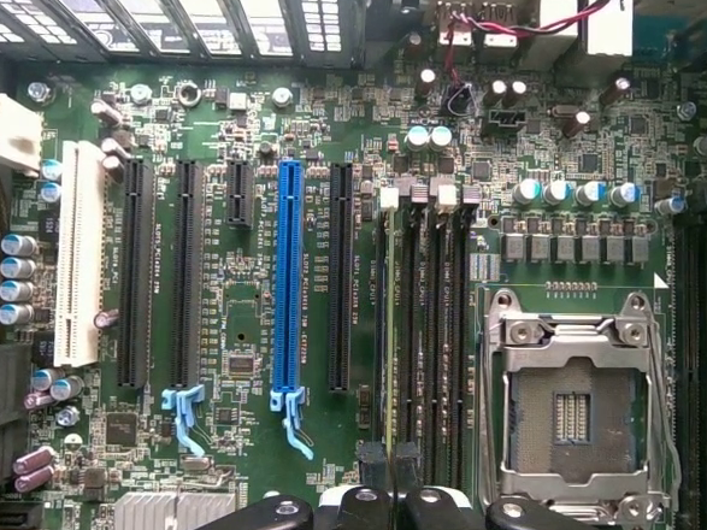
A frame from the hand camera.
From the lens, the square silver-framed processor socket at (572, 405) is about 7 in away.
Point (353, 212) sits 8 in from the camera.
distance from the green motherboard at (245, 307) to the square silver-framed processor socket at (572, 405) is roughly 5 in
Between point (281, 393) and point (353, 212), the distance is 3 in.
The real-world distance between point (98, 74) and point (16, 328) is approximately 4 in.
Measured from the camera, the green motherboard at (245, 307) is 8 in away.
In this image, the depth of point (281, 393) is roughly 7 in.
